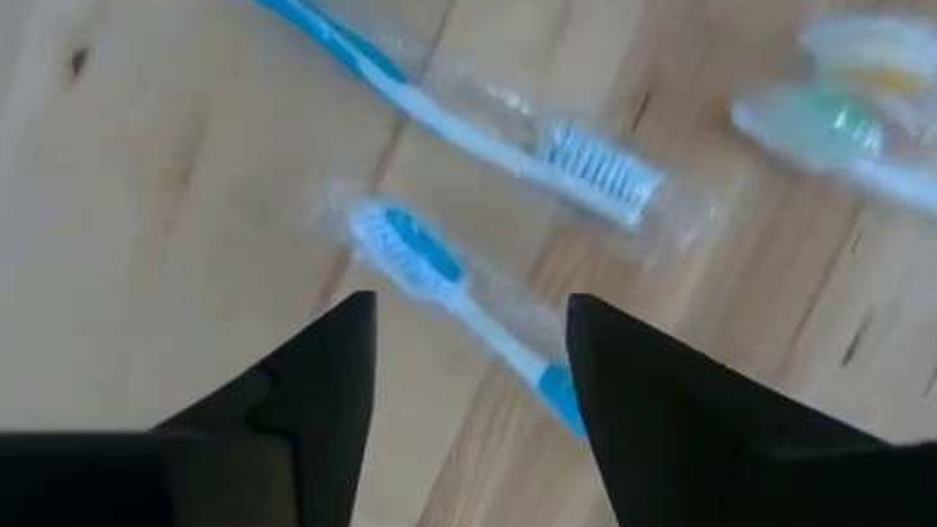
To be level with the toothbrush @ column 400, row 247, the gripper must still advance 37 mm.
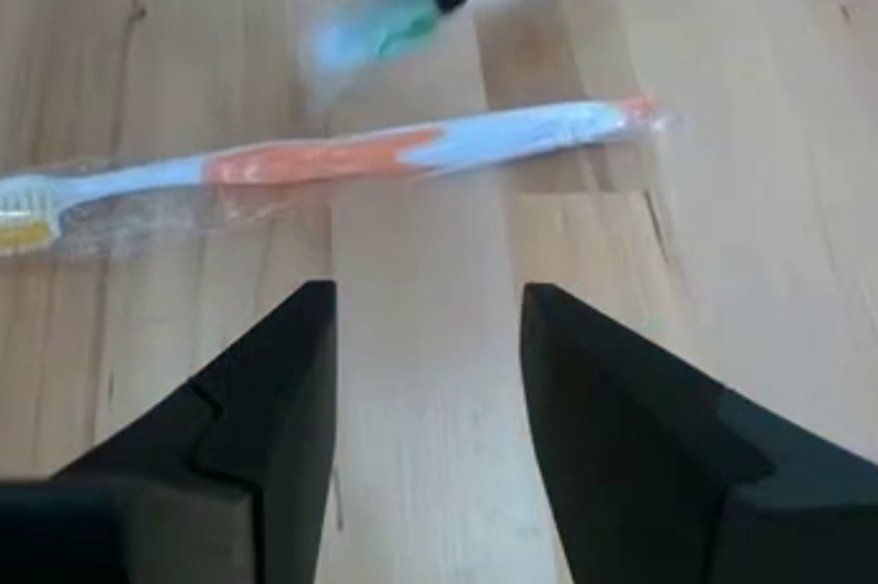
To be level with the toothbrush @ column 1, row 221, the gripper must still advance 83 mm.
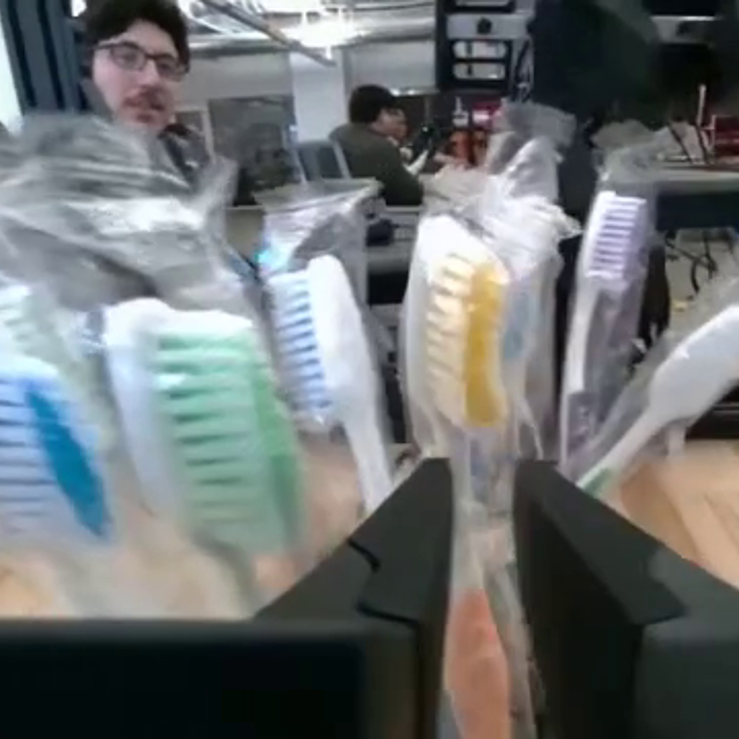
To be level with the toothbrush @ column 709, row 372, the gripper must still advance 57 mm.
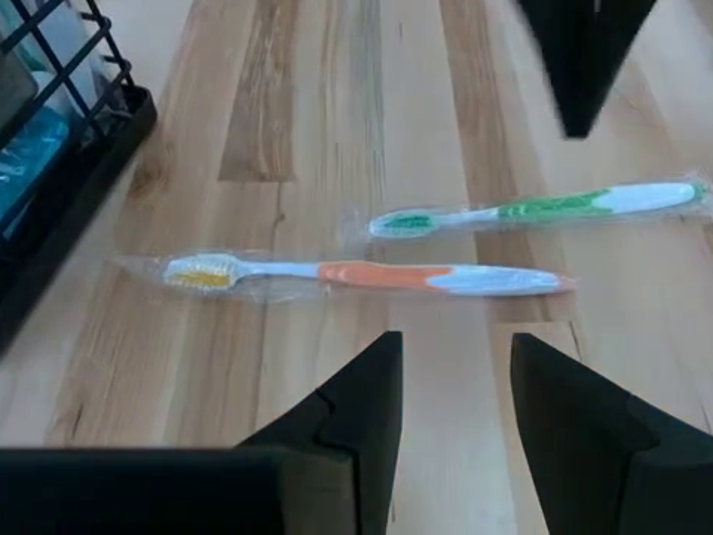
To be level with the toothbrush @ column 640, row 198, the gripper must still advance 157 mm.
